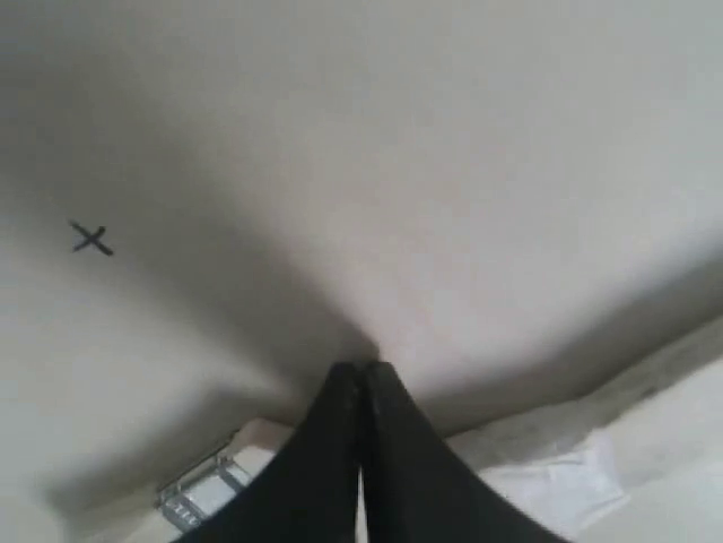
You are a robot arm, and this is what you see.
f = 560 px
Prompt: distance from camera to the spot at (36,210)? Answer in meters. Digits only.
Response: 0.121

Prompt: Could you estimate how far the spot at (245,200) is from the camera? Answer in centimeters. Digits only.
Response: 11.4

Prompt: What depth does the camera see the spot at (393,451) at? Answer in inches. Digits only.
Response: 3.2

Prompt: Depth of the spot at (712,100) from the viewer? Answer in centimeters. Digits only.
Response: 9.6

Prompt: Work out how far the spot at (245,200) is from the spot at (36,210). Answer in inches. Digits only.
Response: 1.8

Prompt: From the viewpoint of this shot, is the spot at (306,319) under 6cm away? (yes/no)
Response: No

